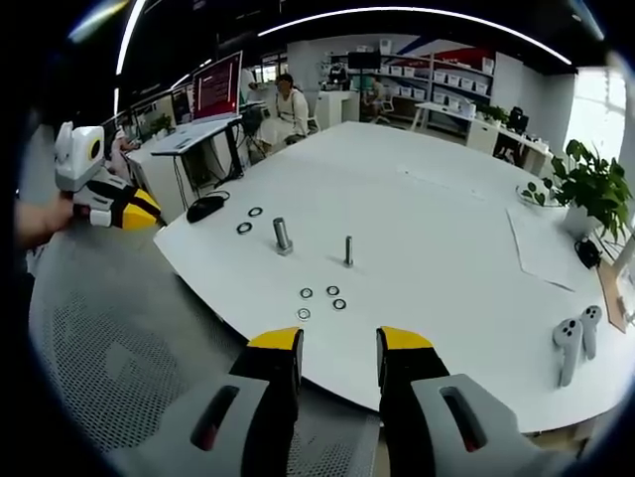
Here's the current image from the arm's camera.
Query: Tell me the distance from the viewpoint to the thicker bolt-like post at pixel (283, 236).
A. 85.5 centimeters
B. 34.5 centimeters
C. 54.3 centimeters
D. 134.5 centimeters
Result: B
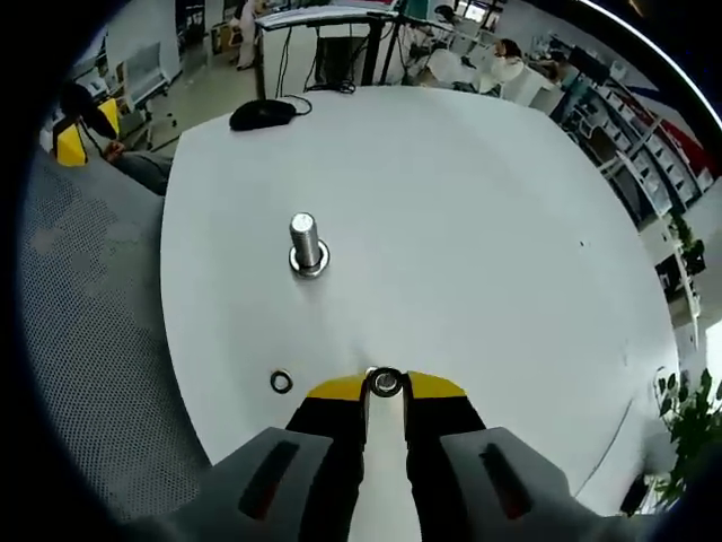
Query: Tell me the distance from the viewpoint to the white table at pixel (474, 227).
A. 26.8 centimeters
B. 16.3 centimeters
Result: A
